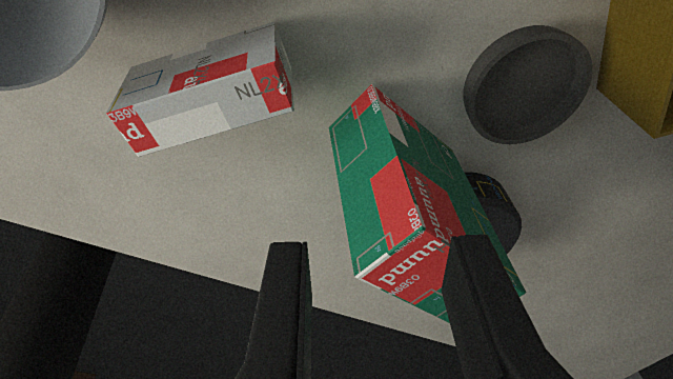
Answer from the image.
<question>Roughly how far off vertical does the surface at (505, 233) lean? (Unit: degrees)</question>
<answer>90</answer>
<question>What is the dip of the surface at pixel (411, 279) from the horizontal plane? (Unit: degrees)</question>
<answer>0</answer>
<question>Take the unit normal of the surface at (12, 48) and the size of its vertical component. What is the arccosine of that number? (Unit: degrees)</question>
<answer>59</answer>
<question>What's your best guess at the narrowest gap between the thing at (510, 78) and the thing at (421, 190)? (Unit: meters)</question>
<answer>0.022</answer>
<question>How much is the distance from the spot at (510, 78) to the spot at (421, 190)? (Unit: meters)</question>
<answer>0.116</answer>
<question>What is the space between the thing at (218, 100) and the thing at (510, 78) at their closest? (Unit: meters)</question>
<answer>0.105</answer>
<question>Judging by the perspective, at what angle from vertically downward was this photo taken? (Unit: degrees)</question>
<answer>42</answer>
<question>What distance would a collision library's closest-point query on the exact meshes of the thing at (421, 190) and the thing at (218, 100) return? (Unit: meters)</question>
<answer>0.044</answer>
